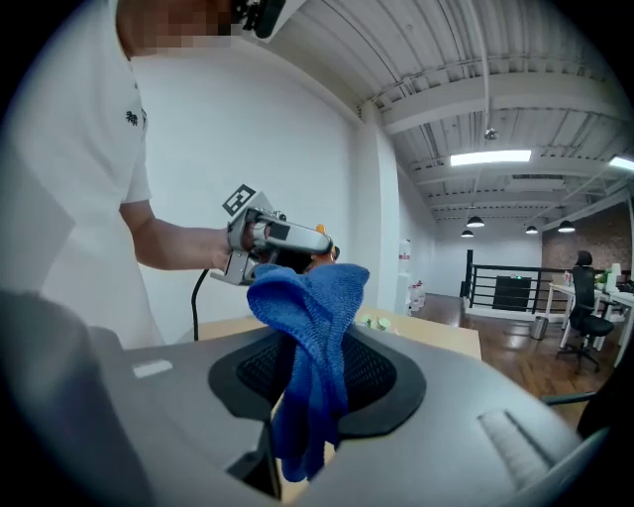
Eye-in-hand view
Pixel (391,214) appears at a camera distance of 1445 mm.
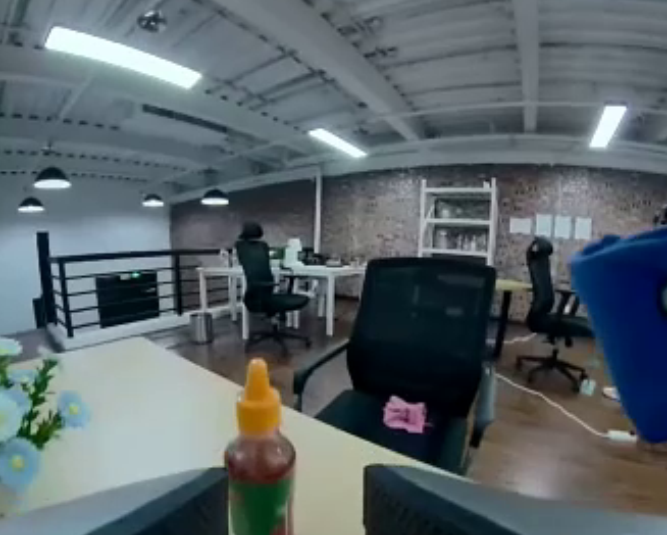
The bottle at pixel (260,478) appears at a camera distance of 180 mm.
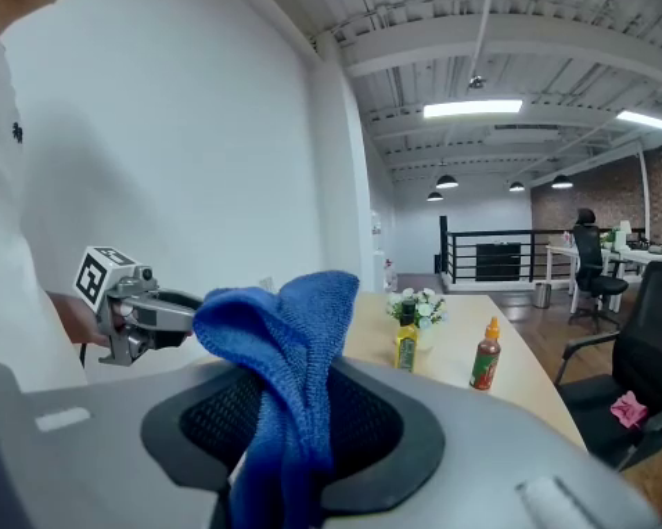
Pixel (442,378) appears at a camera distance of 486 mm.
